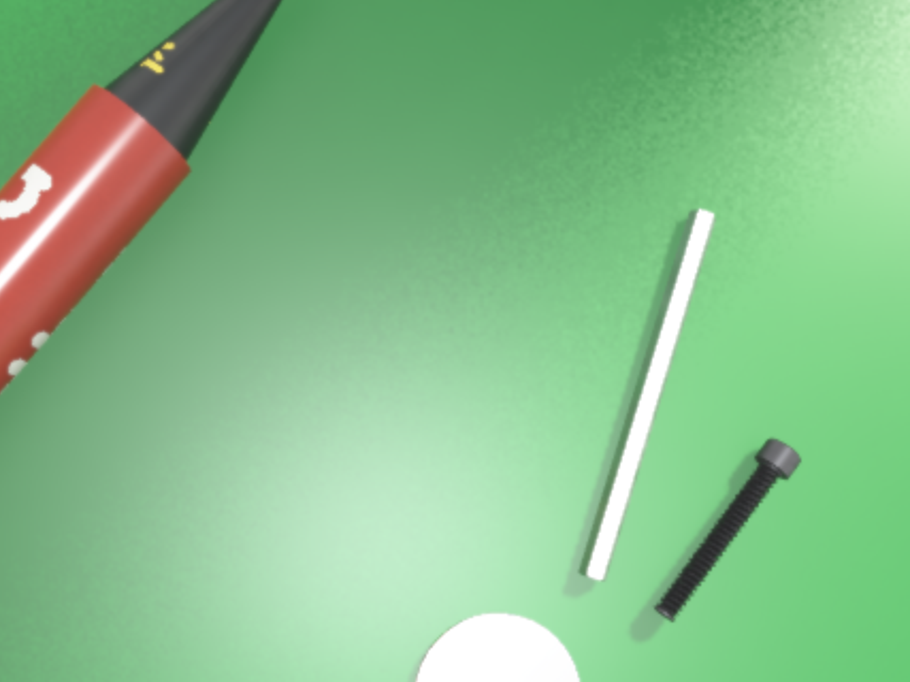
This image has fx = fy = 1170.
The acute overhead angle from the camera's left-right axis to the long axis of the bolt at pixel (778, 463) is 53 deg.
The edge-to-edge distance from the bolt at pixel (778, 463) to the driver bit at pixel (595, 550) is 8 mm.
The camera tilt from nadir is 10 deg.
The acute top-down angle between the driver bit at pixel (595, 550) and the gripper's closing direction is 71 deg.
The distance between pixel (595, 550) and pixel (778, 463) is 31 mm.
